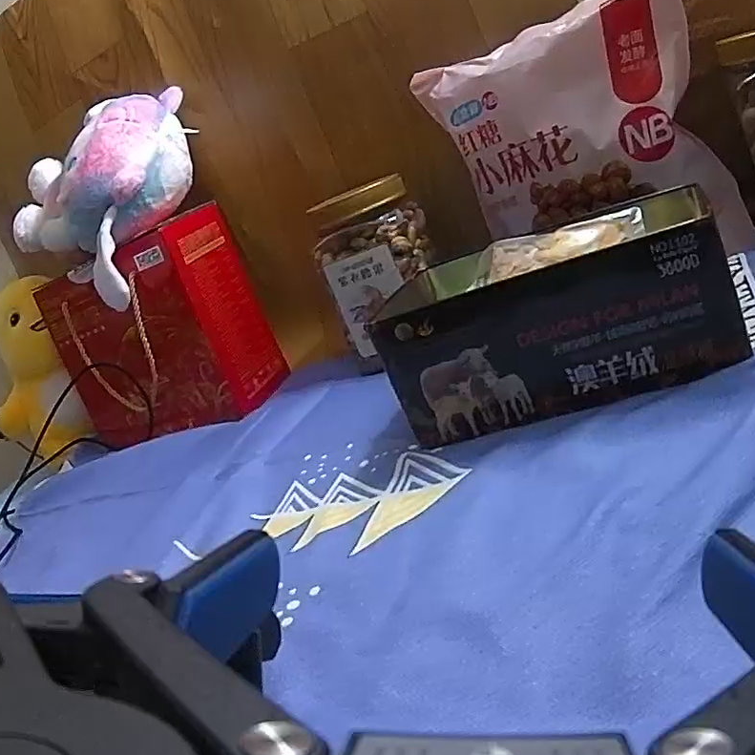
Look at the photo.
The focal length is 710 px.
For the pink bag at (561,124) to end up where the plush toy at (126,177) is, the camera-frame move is 0.381m to the left, 0.022m down and 0.025m forward.
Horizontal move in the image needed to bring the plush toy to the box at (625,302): right.
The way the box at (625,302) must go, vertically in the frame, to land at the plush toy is up.
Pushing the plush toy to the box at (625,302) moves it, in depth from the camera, closer
